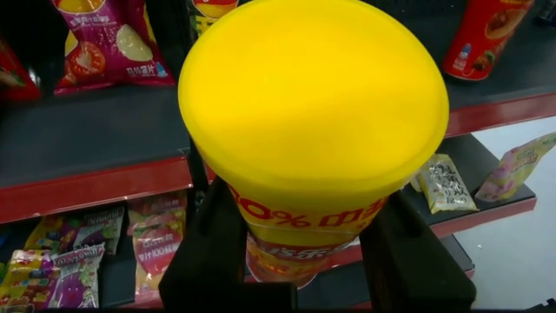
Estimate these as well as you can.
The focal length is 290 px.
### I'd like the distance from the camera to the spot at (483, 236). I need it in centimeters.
131.4 cm

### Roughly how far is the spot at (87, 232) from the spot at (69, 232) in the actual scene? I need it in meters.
0.046 m

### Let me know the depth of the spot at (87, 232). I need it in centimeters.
68.5 cm

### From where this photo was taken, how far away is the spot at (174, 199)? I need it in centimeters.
74.8 cm

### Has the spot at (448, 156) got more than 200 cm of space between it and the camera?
no

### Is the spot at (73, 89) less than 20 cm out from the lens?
no

